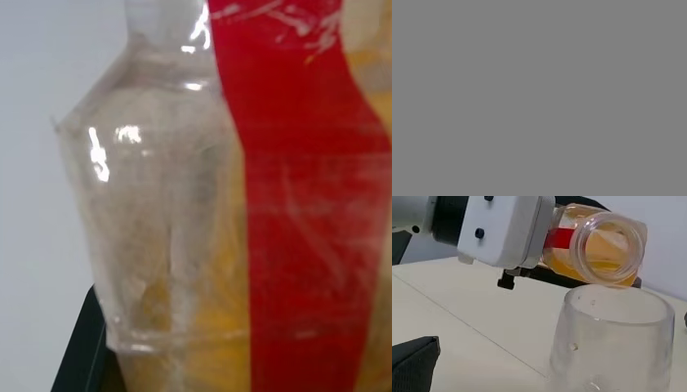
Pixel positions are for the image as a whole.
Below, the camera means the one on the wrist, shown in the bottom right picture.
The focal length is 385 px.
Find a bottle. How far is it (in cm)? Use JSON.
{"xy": [598, 250], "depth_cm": 20.6}
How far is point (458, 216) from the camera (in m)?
0.23
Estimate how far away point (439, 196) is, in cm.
23.1
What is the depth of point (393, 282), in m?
0.67
